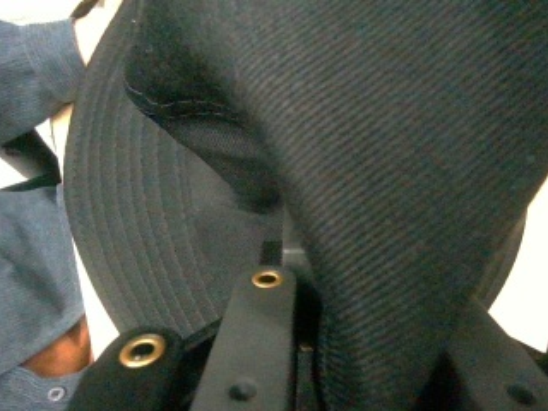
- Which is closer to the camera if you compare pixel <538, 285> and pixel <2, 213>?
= pixel <538, 285>
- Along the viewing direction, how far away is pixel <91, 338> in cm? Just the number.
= 36.3
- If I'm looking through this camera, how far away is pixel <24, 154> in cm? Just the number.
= 55.2
